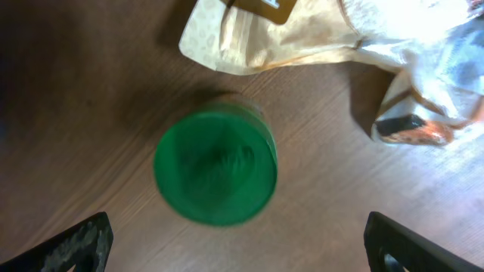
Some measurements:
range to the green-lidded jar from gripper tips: 4 cm.
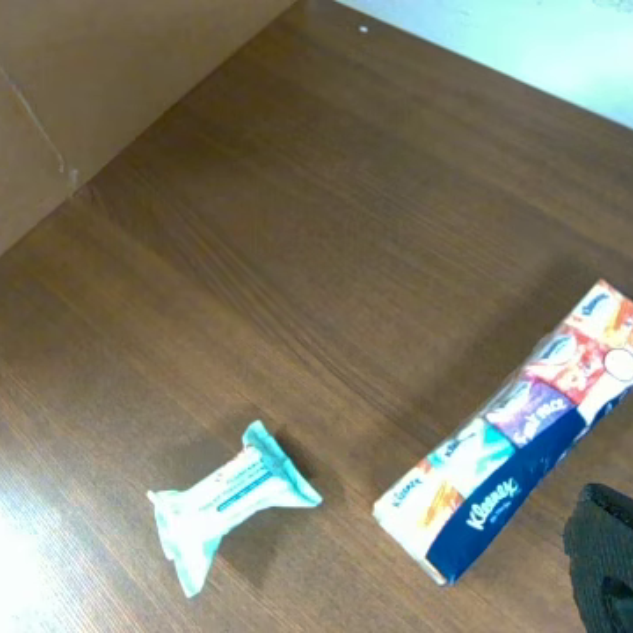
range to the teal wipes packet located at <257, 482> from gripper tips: 36 cm.
